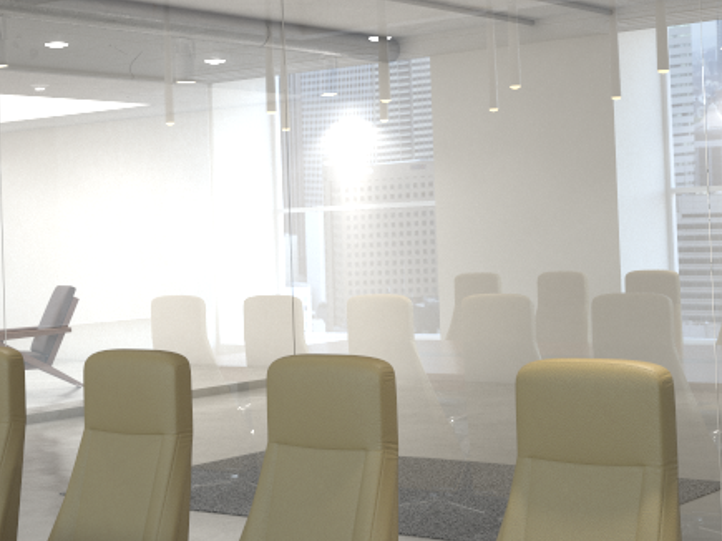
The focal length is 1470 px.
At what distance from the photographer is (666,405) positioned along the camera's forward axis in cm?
368

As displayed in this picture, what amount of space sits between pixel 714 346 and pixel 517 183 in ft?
3.37

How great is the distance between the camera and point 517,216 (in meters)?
5.86

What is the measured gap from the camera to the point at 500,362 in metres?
5.94

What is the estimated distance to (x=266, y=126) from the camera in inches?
262

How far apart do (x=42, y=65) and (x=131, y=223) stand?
1045mm

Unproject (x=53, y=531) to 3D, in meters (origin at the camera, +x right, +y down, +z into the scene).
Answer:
(-0.99, 0.84, 4.77)

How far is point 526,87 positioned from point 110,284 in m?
2.55

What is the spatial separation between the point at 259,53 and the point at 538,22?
1461 millimetres

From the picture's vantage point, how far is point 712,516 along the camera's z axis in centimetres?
542

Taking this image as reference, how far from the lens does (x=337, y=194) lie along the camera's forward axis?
6409 mm

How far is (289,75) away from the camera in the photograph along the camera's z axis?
6547mm

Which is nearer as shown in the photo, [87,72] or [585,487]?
[585,487]

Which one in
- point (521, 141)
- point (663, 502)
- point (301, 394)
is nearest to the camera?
point (663, 502)

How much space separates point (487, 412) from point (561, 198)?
93 cm

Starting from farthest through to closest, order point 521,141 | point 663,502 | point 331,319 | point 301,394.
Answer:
point 331,319 → point 521,141 → point 301,394 → point 663,502

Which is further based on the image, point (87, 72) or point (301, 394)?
point (87, 72)

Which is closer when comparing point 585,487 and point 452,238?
point 585,487

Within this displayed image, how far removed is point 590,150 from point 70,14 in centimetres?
306

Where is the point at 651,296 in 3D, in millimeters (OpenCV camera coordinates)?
(1086, 95, 5523)

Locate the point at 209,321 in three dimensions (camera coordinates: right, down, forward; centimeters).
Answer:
(-71, 23, 690)

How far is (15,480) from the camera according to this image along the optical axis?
5.05 metres

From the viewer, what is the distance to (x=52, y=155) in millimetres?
7535
